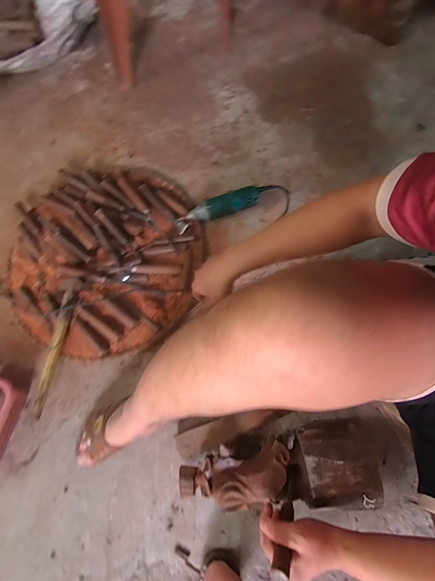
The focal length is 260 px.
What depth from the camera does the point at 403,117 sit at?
72.3cm

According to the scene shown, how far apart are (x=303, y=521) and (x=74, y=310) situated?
59.6cm

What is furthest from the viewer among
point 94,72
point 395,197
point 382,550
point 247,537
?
point 94,72

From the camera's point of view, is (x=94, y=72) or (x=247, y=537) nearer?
(x=247, y=537)

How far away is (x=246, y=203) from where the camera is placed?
2.173 ft

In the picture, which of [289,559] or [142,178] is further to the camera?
[142,178]

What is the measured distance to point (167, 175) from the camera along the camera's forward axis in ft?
2.343

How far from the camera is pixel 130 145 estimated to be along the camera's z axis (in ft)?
2.392

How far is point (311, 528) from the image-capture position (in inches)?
14.06

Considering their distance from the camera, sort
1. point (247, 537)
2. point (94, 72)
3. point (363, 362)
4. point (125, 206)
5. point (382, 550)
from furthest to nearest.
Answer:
point (94, 72), point (125, 206), point (247, 537), point (382, 550), point (363, 362)

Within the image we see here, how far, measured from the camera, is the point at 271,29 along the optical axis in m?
0.780

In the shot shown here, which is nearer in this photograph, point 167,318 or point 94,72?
point 167,318

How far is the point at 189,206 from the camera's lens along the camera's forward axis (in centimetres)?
68.4

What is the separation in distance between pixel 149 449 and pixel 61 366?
0.927 feet

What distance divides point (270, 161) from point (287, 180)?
0.253 feet

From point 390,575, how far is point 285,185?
2.443 ft

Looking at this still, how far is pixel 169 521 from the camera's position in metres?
0.511

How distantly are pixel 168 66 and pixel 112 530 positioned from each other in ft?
3.829

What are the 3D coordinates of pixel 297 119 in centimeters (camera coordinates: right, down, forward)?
(23.0, -48.9, 73.9)

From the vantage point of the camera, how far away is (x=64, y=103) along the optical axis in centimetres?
75.2

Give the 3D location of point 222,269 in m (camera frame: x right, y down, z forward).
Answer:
(0.008, -0.035, 0.435)

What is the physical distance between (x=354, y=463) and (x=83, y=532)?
0.548m

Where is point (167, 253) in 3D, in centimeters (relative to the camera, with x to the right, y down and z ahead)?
(-12.7, -9.3, 65.2)
